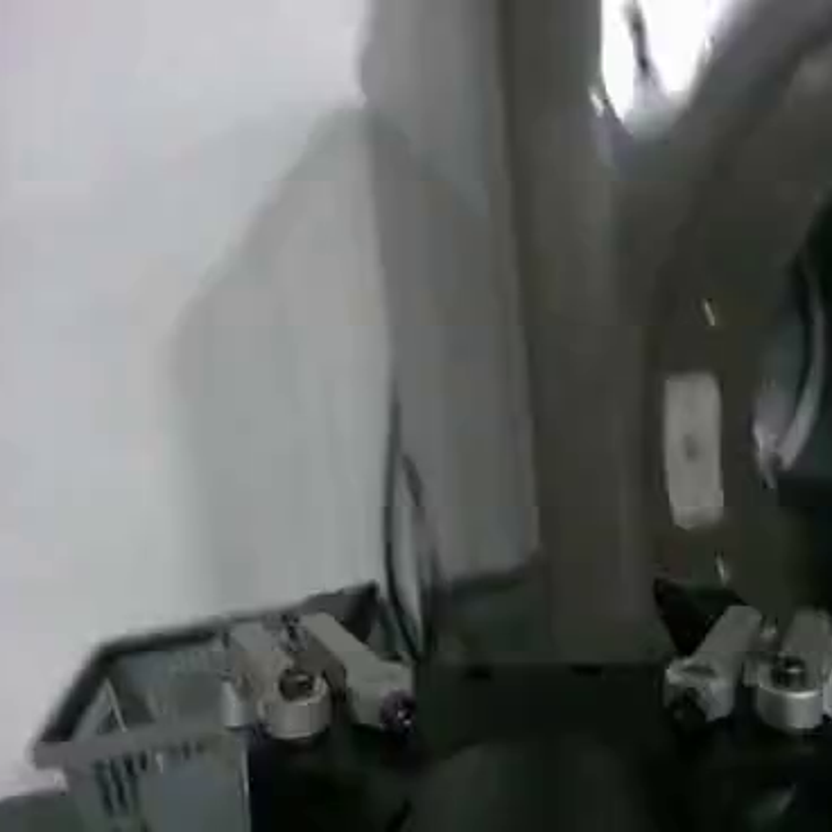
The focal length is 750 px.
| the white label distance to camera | 43 cm |
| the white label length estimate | 9 cm |
